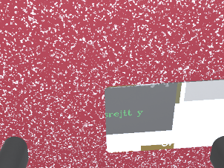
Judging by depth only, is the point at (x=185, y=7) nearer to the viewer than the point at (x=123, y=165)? yes
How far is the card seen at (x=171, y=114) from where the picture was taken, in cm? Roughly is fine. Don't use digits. seventeen centimetres
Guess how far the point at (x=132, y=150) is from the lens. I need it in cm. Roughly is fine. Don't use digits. nineteen centimetres
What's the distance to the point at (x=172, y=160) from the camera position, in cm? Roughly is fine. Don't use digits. twenty centimetres
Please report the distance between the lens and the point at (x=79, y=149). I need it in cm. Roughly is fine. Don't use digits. eighteen centimetres
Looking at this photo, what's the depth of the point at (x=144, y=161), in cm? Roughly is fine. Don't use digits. nineteen centimetres
